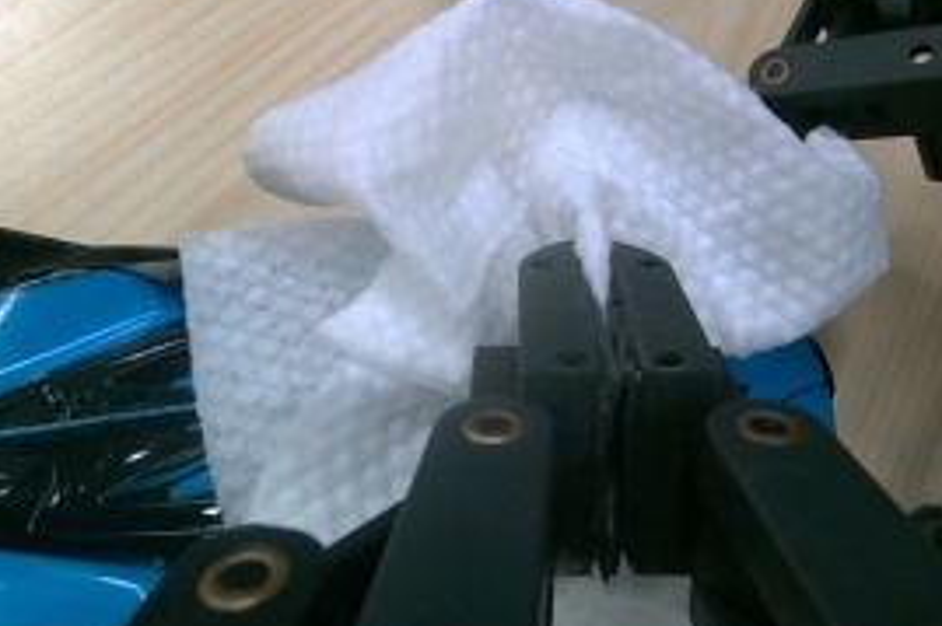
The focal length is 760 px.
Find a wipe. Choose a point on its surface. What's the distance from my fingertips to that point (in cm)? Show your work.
Where the fingertips would meet: pixel (580, 309), depth ≈ 11.4 cm
Wipe: pixel (544, 169), depth ≈ 10.2 cm
Forward = object depth − fingertip depth = 10.2 − 11.4 = -1.2 cm
Right of the fingertips ≈ -0.6 cm
Down from the fingertips ≈ -1.9 cm
Total distance = √(forward² + right² + down²) = √((-1.2)² + (-0.6)² + (-1.9)²) = 2.3 cm
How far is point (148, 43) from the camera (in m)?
0.180
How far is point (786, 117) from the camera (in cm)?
13.6
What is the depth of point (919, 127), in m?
0.131
